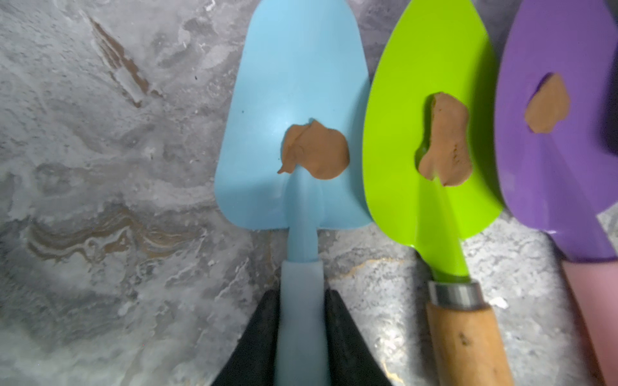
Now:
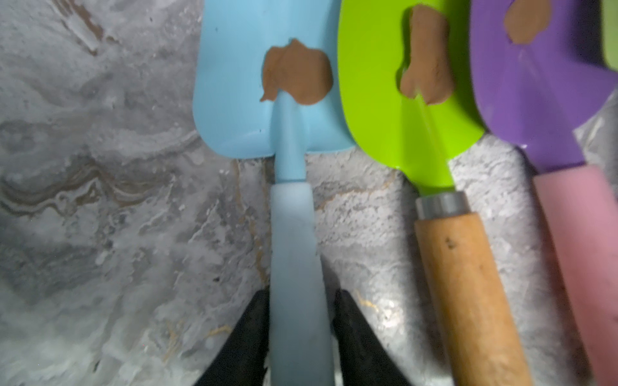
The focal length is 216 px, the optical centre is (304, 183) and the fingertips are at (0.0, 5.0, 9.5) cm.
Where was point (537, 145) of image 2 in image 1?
[562, 231]
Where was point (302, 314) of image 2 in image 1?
out of view
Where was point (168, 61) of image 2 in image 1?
[209, 118]
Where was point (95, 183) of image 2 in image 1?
[126, 231]
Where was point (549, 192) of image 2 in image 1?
[582, 283]
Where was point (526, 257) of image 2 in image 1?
[556, 340]
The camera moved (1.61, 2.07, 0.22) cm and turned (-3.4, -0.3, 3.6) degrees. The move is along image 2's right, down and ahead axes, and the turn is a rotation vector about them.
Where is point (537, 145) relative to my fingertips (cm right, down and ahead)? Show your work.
Same point in image 1: (562, 231)
Lens distortion: small, but non-square pixels can throw off triangulation
Depth ≈ 8.8 cm
Right of the camera ≈ 9.5 cm
Down from the camera ≈ -1.4 cm
From the fingertips = (right, down, depth) - fingertips = (9.5, -1.4, 8.8) - (0.0, 5.0, 9.5) = (9.5, -6.4, -0.7) cm
Between the fingers? no
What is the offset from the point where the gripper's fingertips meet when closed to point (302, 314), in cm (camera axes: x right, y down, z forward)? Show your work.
Same point in image 1: out of view, so can't triangulate
Depth ≈ 7.3 cm
Right of the camera ≈ -0.1 cm
Down from the camera ≈ 4.2 cm
From the fingertips = (right, down, depth) - fingertips = (-0.1, 4.2, 7.3) - (0.0, 5.0, 9.5) = (-0.1, -0.8, -2.2) cm
Between the fingers? no
